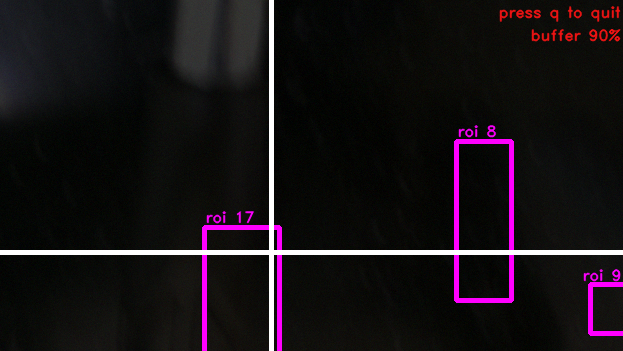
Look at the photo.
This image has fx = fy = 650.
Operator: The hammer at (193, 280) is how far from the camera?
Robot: The range from the camera to the hammer at (193, 280) is 9 centimetres.
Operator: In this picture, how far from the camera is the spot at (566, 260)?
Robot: The depth of the spot at (566, 260) is 11 centimetres.
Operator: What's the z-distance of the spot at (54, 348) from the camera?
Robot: Seen from the camera, the spot at (54, 348) lies at a depth of 10 centimetres.
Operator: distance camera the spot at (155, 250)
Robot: The picture puts the spot at (155, 250) at a depth of 9 centimetres.
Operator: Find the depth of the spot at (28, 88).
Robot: Seen from the camera, the spot at (28, 88) lies at a depth of 9 centimetres.
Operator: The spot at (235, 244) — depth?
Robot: Along the camera's viewing axis, the spot at (235, 244) is 9 centimetres out.
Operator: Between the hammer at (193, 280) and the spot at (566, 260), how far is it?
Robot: Measured point to point, the spot at (566, 260) and the hammer at (193, 280) are 6 centimetres apart.
